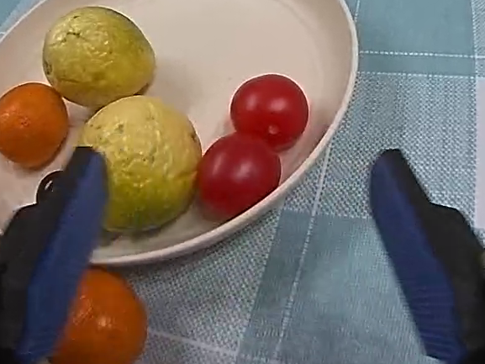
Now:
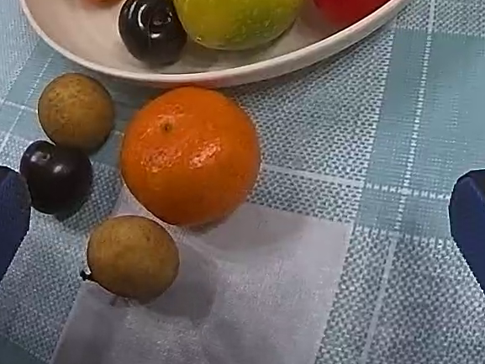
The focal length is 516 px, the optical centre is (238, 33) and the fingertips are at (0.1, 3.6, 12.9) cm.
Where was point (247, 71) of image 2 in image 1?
[134, 260]
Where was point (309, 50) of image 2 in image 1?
[189, 244]
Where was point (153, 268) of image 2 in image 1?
out of view
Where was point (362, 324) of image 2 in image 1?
out of view
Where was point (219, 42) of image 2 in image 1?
[114, 228]
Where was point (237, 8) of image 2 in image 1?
[125, 205]
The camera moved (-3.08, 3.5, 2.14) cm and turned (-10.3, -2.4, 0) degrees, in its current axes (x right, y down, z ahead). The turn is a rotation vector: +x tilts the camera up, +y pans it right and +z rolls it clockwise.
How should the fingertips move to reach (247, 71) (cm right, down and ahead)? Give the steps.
In image 1: (134, 260)
Lens distortion: too large to triangulate
Depth ≈ 14.8 cm
Right of the camera = (x − centre x) × depth ÷ focal length = (247 − 238) × 14.8 ÷ 516 = 0.3 cm
Down from the camera = (y − centre y) × depth ÷ focal length = (71 − 33) × 14.8 ÷ 516 = 1.1 cm
From the fingertips = (right, down, depth) − fingertips = (0.3, 1.1, 14.8) − (0.1, 3.6, 12.9) = (0.2, -2.5, 1.9) cm
Would the fingertips close on that exact spot? no
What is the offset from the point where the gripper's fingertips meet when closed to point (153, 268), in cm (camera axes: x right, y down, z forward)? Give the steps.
In image 1: out of view, so can't triangulate
Depth ≈ 12.6 cm
Right of the camera ≈ -2.3 cm
Down from the camera ≈ 6.3 cm
From the fingertips = (right, down, depth) − fingertips = (-2.3, 6.3, 12.6) − (0.1, 3.6, 12.9) = (-2.4, 2.7, -0.3) cm
Would the fingertips close on that exact spot? no
